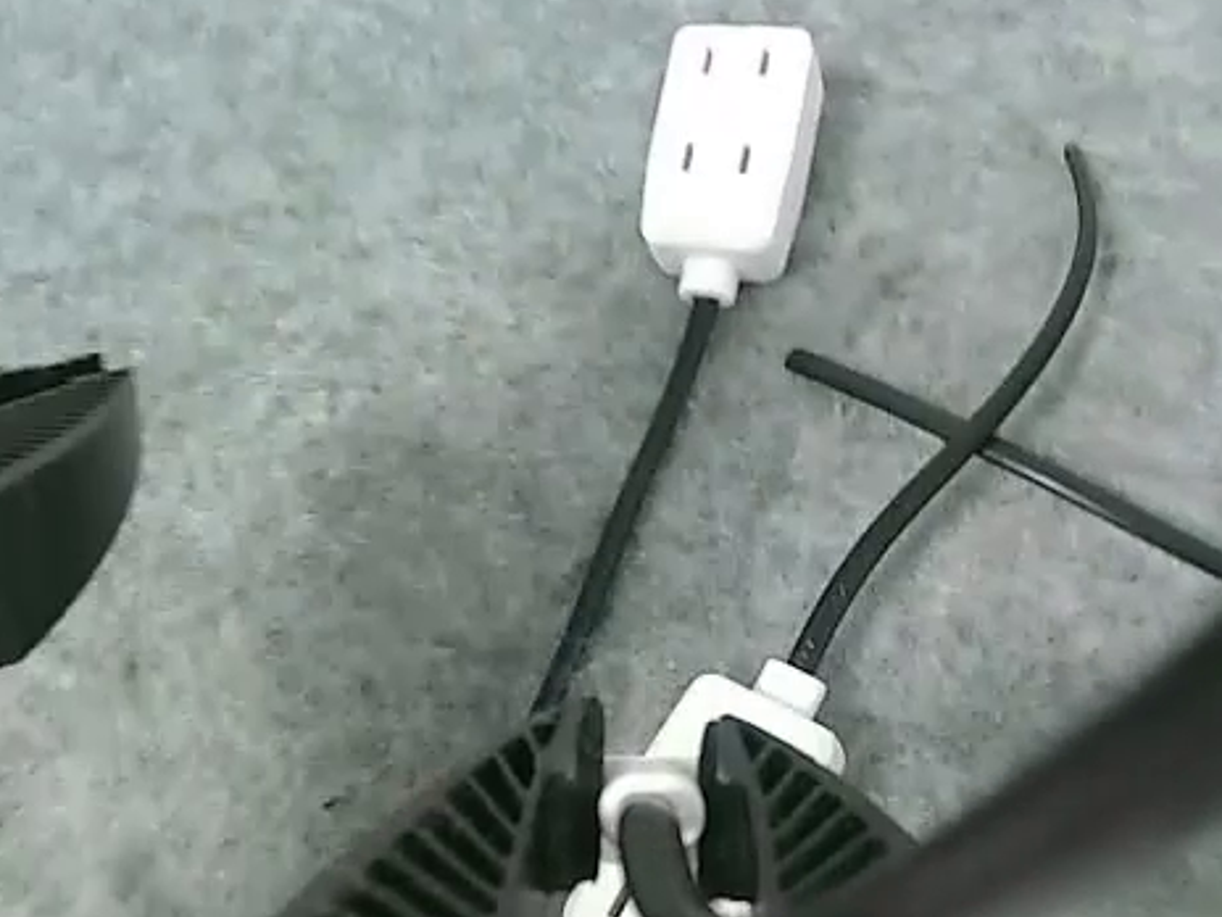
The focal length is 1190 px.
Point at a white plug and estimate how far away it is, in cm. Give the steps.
Location: (736, 133)
Edge pixels: (705, 296), (754, 27)
Apparent span = sqrt((754 - 705)^2 + (296 - 27)^2) = 273 px
True span: about 5.1 cm
Depth = focal length * true span / apparent span = 1190 * 5.1 / 273 = 22.2 cm
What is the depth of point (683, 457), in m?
0.24
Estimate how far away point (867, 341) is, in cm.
24.1
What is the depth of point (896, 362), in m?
0.24
